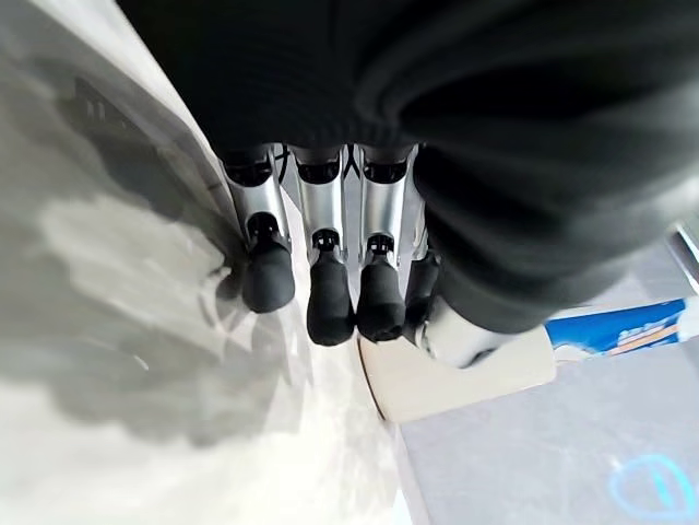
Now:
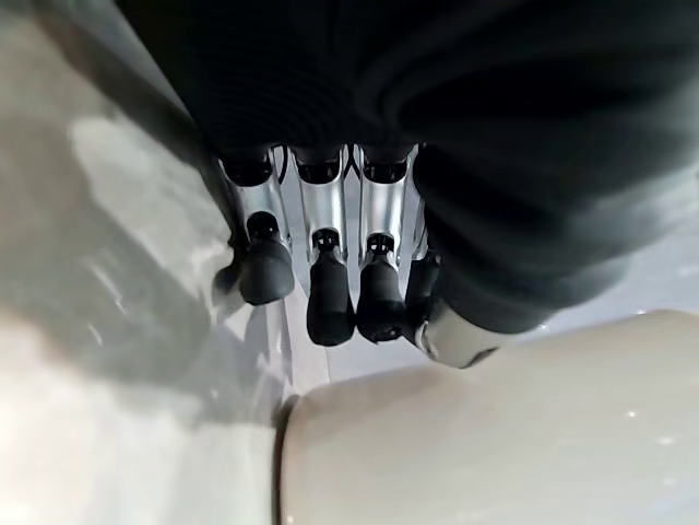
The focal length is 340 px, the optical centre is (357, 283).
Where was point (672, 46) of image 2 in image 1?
on the gripper
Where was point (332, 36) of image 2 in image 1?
on the gripper
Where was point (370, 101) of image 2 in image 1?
on the gripper
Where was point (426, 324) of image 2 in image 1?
on the gripper
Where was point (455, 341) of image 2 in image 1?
on the gripper
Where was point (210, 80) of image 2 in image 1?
on the gripper
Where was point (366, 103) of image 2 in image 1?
on the gripper
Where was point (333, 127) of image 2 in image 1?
on the gripper
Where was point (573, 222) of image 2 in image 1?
on the gripper
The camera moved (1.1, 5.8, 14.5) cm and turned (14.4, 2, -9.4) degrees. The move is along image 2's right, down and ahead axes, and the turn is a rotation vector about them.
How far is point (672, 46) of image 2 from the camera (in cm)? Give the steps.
Match in image 1: it moves with the camera, so can't triangulate
Depth by eye ≈ 3.9 cm
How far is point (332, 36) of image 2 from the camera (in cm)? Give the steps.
Match in image 1: it moves with the camera, so can't triangulate
Depth by eye ≈ 5.3 cm
